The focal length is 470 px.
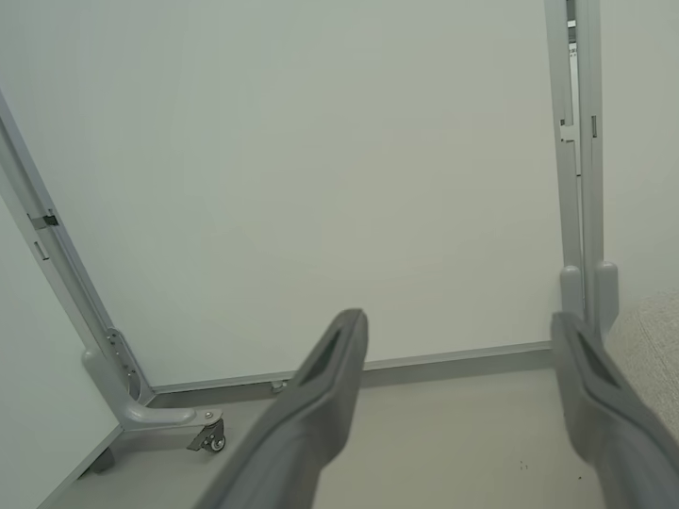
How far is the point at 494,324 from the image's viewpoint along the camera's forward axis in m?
0.871

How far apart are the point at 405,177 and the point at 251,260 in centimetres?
34.8

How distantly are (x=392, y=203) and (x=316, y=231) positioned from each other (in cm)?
15.7

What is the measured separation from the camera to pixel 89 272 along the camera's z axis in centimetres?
105.7

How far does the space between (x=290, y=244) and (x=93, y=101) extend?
41.3 cm

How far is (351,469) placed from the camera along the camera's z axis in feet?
2.620

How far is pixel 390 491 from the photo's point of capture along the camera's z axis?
72.7cm

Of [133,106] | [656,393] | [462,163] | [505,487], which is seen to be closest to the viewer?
[656,393]

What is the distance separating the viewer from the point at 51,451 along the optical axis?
0.870m

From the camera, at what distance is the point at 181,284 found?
101.5 cm

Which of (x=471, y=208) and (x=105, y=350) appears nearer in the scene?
(x=471, y=208)

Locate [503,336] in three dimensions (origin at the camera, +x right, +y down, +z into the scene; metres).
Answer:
(0.324, 0.165, 0.877)

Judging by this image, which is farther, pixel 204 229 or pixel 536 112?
pixel 204 229

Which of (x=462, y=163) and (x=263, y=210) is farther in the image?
(x=263, y=210)

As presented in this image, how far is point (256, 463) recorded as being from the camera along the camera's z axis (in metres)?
0.073

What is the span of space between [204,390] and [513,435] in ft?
2.329

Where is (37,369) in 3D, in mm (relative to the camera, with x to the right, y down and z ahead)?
(-505, 197, 879)

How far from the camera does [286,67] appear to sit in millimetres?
811

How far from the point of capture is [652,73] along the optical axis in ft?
2.144

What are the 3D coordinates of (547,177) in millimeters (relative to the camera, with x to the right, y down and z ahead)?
(355, -135, 754)

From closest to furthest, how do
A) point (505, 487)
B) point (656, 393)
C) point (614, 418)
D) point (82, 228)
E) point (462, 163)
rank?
point (614, 418)
point (656, 393)
point (505, 487)
point (462, 163)
point (82, 228)

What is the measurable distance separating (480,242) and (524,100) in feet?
0.836

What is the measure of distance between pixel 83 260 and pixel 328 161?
0.560 meters
